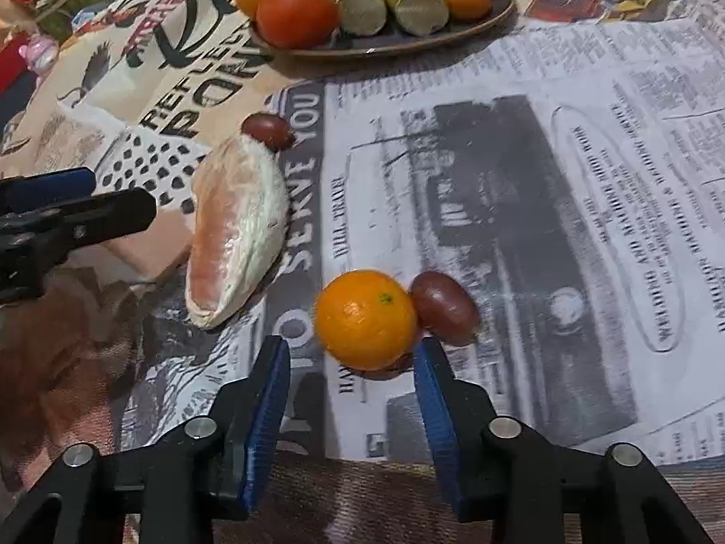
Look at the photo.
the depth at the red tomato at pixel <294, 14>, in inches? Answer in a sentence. The z-distance from the camera to the red tomato at pixel <294, 14> is 8.3 inches.
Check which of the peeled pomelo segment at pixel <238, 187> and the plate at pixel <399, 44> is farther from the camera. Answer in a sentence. Of the peeled pomelo segment at pixel <238, 187> and the plate at pixel <399, 44>, the one sitting further away is the plate.
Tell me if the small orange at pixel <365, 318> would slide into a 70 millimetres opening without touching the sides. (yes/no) Yes
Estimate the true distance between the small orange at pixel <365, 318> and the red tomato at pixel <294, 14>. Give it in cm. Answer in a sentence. From the small orange at pixel <365, 318> to the red tomato at pixel <294, 14> it is 18.0 centimetres.
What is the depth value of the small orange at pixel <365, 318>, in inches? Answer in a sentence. Measured from the camera, the small orange at pixel <365, 318> is 5.0 inches away.
